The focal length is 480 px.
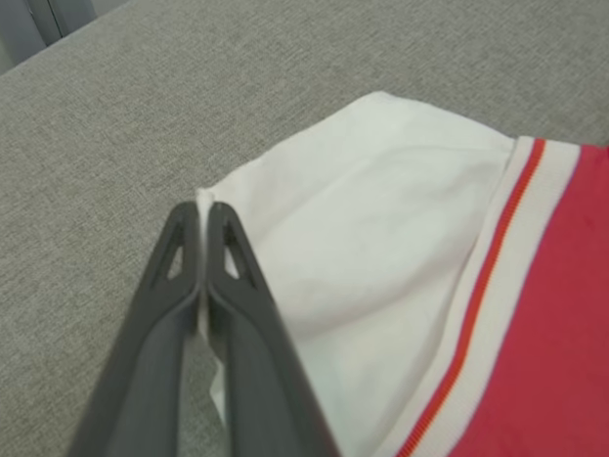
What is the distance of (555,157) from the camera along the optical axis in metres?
0.189

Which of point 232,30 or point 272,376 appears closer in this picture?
point 272,376

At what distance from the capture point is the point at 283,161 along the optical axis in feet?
0.588

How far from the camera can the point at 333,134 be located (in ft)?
0.616

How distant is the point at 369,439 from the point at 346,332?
0.031 metres

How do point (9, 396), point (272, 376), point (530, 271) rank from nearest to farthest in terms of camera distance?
point (272, 376) → point (9, 396) → point (530, 271)

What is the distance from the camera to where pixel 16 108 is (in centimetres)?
18.1

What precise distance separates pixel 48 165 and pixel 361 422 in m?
0.140

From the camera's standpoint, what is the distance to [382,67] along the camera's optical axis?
0.210 m

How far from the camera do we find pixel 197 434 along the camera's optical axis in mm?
140

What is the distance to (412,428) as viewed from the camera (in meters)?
0.147

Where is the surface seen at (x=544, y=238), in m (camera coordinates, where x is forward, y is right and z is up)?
(0.179, 0.077, -0.003)

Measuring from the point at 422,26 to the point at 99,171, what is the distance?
0.156 meters

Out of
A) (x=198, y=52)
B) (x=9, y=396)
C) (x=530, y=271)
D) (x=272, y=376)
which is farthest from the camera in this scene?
(x=198, y=52)

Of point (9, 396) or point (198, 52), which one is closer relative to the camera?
point (9, 396)

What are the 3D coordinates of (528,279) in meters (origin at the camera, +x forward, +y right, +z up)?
(0.172, 0.069, -0.015)

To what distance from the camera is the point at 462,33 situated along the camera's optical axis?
225mm

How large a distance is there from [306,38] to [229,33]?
3.5cm

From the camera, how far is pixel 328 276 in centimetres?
16.3

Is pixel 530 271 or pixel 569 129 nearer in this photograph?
pixel 530 271

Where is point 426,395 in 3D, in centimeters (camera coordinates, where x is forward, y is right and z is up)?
(15.4, 3.4, -4.8)
